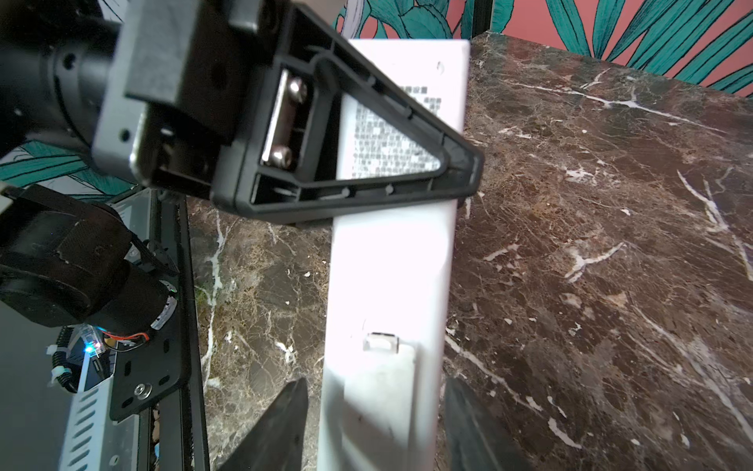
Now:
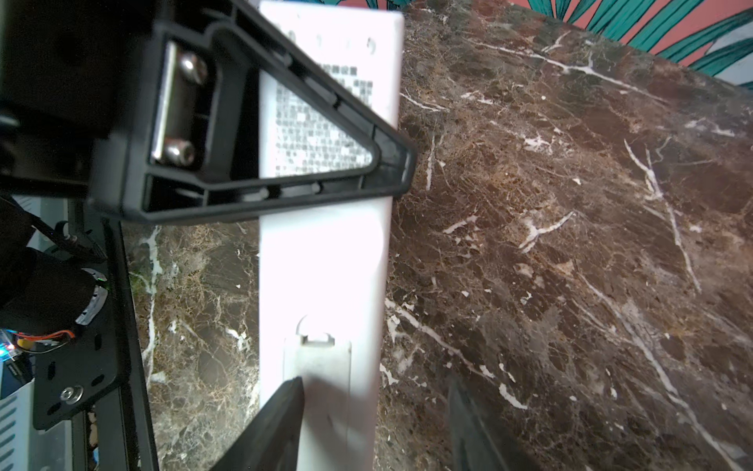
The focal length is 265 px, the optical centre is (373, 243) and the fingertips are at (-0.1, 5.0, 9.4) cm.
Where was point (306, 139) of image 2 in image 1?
[380, 149]
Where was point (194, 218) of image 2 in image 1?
[287, 212]
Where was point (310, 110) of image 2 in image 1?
[384, 125]
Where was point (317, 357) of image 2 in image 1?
[380, 364]
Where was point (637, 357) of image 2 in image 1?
[712, 402]
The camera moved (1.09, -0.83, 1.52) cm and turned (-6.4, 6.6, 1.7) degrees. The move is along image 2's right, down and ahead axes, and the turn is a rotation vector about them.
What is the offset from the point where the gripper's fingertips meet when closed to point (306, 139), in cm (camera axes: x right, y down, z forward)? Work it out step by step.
Match in image 1: (380, 149)
Lens distortion: small
Without the rotation = (380, 149) rotated by (6.4, -6.6, -1.7) degrees = (346, 114)
Disparity in x = 346 - 306 = 40 px
Pixels from centre = 346 - 373 = -27 px
Depth = (focal length * move right - pixels from centre * move ahead) / disparity = (265 * 1.09 - (-27) * 1.52) / 40 = (288.85 - (-41.04)) / 40 = 329.89 / 40 = 8.2 cm
Right of the camera ≈ -2.1 cm
Down from the camera ≈ -3.0 cm
From the fingertips = (right, down, depth) - fingertips = (-2.1, -3.0, 8.2) - (-0.1, 5.0, 9.4) = (-2.0, -8.0, -1.2) cm
Between the fingers? no
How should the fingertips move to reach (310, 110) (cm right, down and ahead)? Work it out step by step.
Match in image 1: (384, 125)
Lens distortion: small
Without the rotation = (384, 125) rotated by (6.4, -6.6, -1.7) degrees = (349, 87)
Disparity in x = 349 - 310 = 39 px
Pixels from centre = 349 - 373 = -24 px
Depth = (focal length * move right - pixels from centre * move ahead) / disparity = (265 * 1.09 - (-24) * 1.52) / 39 = (288.85 - (-36.48)) / 39 = 325.33 / 39 = 8.3 cm
Right of the camera ≈ -2.0 cm
Down from the camera ≈ -3.9 cm
From the fingertips = (right, down, depth) - fingertips = (-2.0, -3.9, 8.3) - (-0.1, 5.0, 9.4) = (-1.9, -8.9, -1.1) cm
Between the fingers? no
